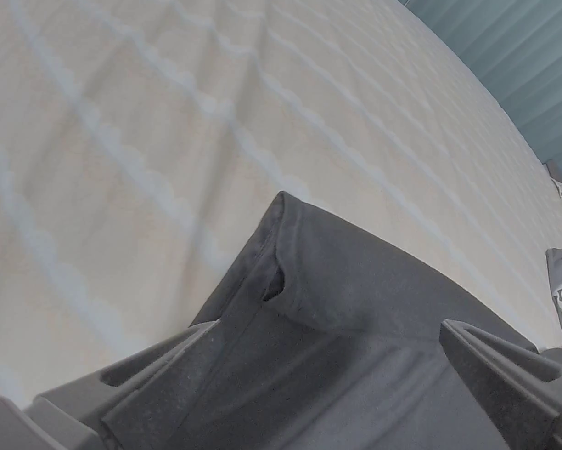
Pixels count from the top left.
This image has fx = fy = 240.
What distance separates point <539, 175> from the camera? 58.9 cm.
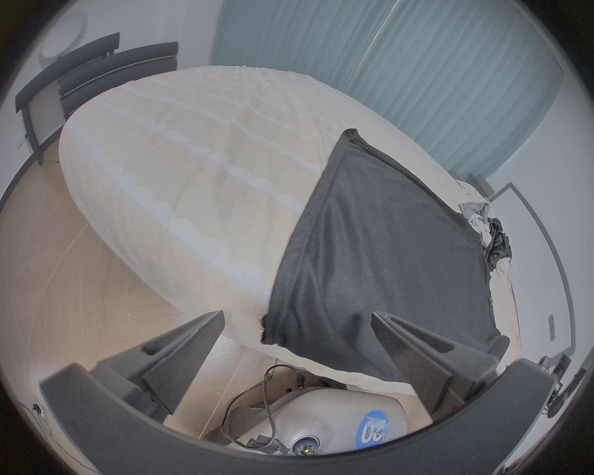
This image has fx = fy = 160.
What distance separates point <398, 131> from the camera? 79.7 cm.
